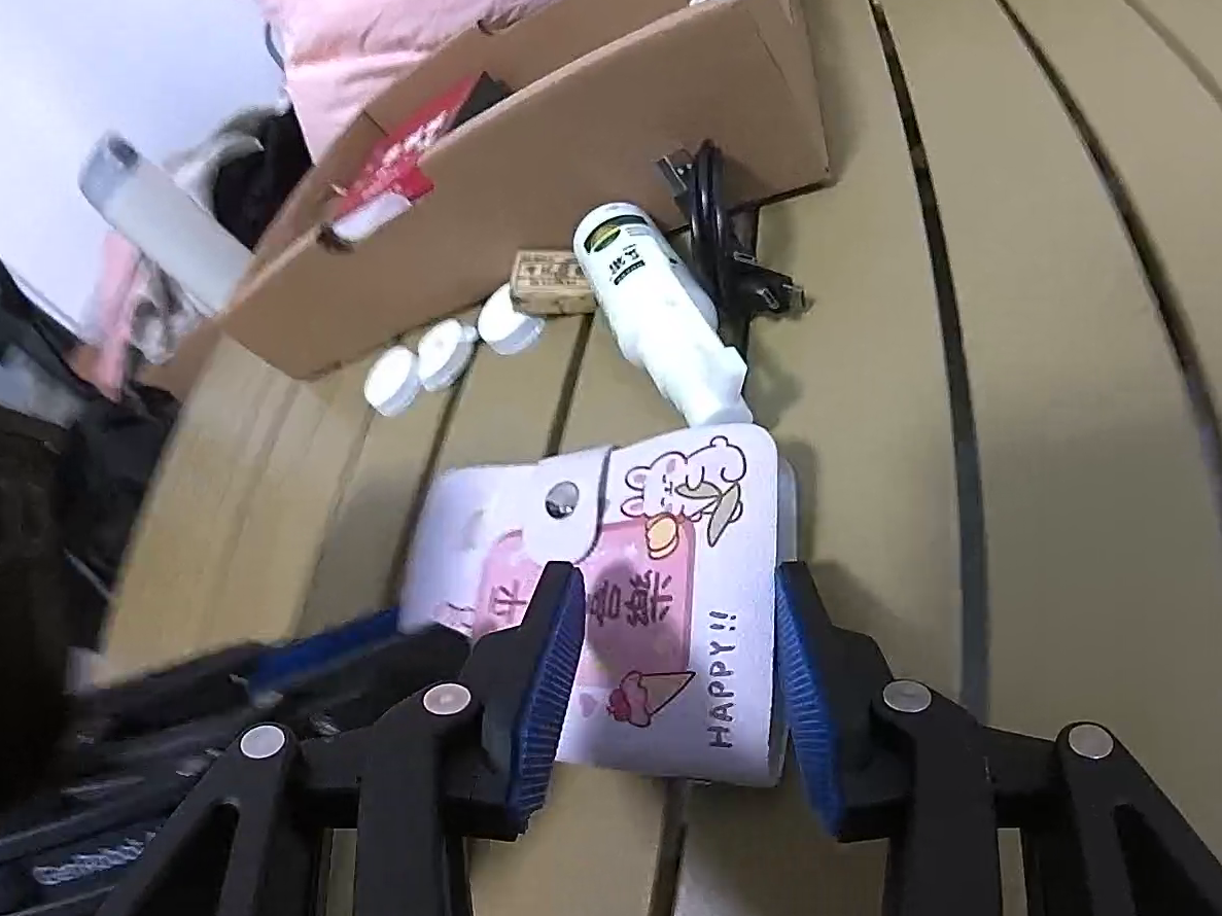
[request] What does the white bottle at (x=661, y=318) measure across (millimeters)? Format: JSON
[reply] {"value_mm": 27}
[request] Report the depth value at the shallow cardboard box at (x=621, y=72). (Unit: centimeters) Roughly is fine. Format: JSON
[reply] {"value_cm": 16}
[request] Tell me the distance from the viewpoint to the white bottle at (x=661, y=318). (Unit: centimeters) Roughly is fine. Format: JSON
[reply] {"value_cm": 16}
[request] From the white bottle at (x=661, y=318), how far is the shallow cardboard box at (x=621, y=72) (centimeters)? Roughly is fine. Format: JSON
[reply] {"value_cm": 7}
